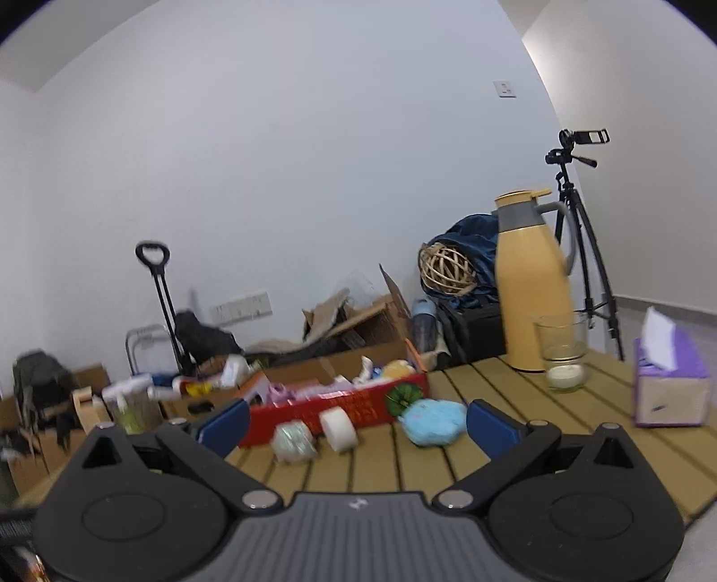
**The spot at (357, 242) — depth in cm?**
120.8cm

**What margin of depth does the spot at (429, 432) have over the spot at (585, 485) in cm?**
34.2cm

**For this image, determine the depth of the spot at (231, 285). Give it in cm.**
124.6cm

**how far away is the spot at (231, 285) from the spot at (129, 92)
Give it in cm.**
124.4cm

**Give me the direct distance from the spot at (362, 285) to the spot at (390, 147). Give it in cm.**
55.2cm

